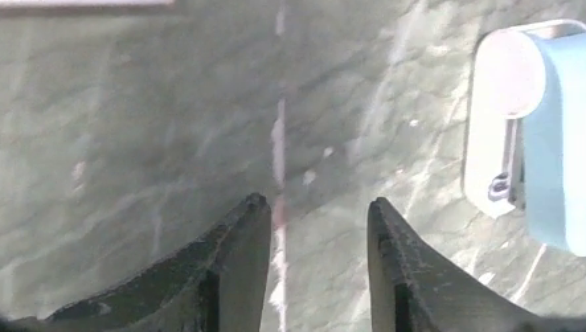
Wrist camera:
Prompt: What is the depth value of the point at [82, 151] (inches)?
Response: 5 inches

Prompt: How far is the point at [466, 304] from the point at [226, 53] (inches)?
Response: 3 inches

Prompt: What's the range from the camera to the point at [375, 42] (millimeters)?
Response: 151 millimeters

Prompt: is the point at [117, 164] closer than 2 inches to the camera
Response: no

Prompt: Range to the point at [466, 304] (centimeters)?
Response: 8 centimeters

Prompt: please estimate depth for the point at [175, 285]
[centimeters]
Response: 9 centimeters

